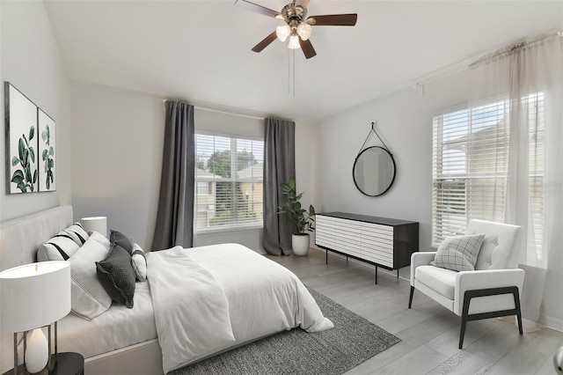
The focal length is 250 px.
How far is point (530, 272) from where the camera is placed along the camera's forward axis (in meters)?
2.35

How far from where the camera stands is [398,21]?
221 centimetres

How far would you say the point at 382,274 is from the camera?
362 centimetres

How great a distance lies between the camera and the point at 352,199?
4.33 metres

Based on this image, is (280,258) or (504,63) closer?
(504,63)

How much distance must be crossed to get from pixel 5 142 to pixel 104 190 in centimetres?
216

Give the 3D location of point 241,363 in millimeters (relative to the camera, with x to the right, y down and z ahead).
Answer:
(-288, 1264, 1805)

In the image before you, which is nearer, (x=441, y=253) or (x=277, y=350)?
(x=277, y=350)

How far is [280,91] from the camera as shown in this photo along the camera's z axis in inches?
144

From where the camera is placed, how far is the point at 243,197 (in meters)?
4.56

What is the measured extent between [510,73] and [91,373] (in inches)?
161

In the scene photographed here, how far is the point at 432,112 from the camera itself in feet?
10.5

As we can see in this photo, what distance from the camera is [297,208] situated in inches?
180

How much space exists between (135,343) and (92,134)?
2878 mm

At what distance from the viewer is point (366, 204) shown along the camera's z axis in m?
4.06

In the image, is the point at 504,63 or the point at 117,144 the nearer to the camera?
the point at 504,63

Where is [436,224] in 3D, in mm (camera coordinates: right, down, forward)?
(1955, 471, 3156)

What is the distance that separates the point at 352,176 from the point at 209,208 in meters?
2.49

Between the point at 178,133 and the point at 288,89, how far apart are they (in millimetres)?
1765

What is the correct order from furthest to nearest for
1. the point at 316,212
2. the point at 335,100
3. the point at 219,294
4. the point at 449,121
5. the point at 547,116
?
the point at 316,212
the point at 335,100
the point at 449,121
the point at 547,116
the point at 219,294

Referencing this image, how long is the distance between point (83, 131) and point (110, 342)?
9.36 ft

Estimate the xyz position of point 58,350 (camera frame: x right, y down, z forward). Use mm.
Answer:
(-1239, 907, 1393)

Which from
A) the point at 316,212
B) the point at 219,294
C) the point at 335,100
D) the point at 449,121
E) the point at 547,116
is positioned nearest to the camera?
the point at 219,294
